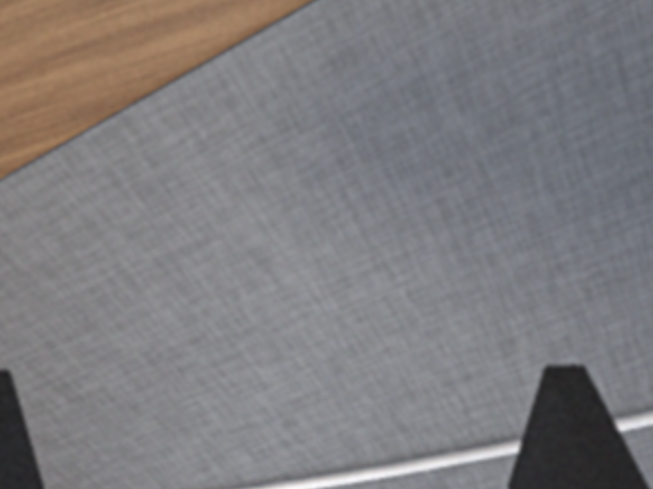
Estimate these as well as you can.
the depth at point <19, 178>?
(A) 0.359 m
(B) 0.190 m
B
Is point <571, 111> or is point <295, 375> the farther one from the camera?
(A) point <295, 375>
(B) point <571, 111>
A
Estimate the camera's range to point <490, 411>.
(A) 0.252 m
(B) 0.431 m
A
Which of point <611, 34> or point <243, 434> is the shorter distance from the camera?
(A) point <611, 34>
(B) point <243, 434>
A
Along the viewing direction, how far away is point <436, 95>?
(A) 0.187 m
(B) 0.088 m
A
